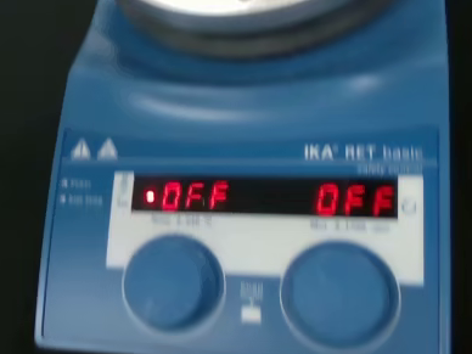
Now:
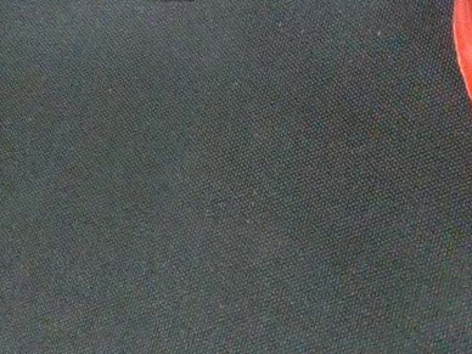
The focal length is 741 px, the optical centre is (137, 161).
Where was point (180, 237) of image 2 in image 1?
out of view
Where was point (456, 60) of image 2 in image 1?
out of view
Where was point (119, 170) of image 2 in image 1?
out of view
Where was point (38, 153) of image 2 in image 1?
out of view
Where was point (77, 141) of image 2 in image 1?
out of view
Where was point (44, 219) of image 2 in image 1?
out of view
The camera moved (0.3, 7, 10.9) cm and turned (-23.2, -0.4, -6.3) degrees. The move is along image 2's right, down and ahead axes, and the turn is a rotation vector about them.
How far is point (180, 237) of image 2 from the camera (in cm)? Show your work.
In image 1: out of view, so can't triangulate
Estimated depth ≈ 18.0 cm
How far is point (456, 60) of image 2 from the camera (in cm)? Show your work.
In image 1: out of view, so can't triangulate
Estimated depth ≈ 17.6 cm
